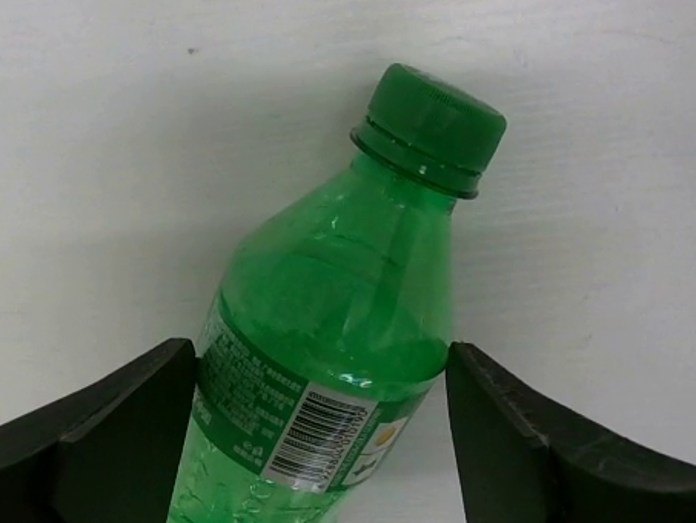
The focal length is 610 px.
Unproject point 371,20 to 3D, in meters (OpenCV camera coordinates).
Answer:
(0.006, -0.060, 0.154)

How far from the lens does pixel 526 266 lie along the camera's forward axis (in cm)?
18.2

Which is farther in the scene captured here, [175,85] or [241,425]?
[175,85]

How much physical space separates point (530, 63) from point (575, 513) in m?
0.124

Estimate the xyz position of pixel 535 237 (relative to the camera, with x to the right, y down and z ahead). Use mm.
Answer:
(55, -7, 178)

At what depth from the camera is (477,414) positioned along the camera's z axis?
113 mm

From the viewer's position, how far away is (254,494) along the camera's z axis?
0.141 m

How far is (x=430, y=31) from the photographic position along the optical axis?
15.5cm

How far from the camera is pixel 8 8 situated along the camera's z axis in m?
0.154

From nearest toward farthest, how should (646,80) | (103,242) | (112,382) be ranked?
(112,382) < (646,80) < (103,242)

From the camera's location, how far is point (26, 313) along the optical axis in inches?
7.54

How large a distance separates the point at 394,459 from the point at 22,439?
152mm

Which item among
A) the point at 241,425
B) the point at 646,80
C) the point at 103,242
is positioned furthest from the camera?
the point at 103,242

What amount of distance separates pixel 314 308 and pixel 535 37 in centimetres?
9.0

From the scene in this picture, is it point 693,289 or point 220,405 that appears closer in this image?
point 220,405

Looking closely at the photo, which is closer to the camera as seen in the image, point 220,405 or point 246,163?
point 220,405

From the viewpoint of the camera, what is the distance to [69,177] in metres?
0.172

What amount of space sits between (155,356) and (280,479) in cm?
4.1

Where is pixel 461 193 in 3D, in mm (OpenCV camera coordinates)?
(25, -15, 133)

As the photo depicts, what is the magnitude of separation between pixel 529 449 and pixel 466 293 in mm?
107

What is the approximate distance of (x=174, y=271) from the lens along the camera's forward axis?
0.605 feet

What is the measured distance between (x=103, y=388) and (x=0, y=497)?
0.138ft

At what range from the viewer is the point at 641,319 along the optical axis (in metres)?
0.188
